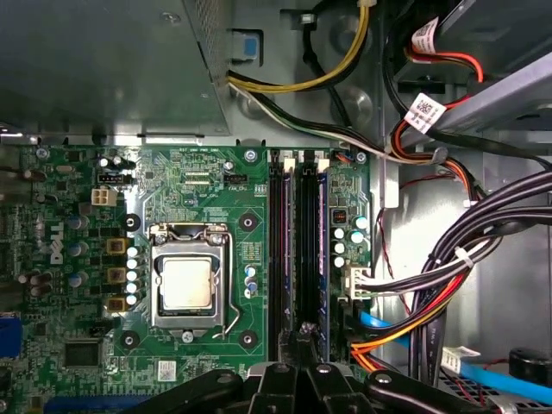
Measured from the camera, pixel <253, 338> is 21.9 cm away.
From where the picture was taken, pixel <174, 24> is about 9.8 cm away.
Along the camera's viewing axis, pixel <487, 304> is 24.5 cm out.
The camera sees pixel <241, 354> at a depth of 21.9 cm.
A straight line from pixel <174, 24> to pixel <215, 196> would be 13.1 cm long.
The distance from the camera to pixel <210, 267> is 21.4 cm.
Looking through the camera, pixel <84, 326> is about 21.5 cm away.
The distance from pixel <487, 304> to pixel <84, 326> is 27.7 cm.
